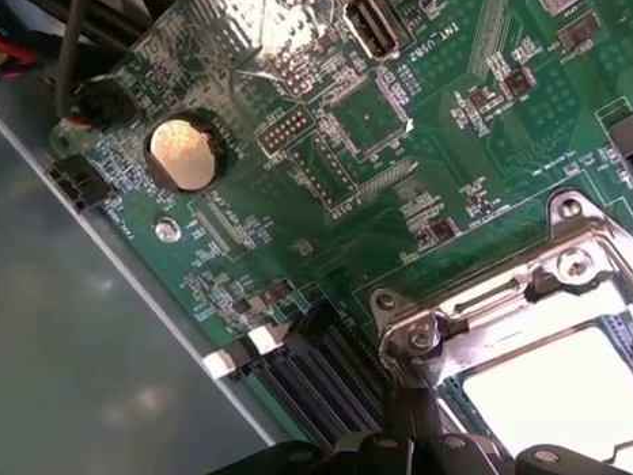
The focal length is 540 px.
Looking at this photo, what's the depth of point (299, 137)? Reply in plain English.
Point (299, 137) sits about 142 mm away.
Report the depth value at point (535, 459). Reply in plain English.
I'd say 97 mm.
How far off is point (22, 143) from whoever took this picture? Reply in plain English.
164 mm or so.
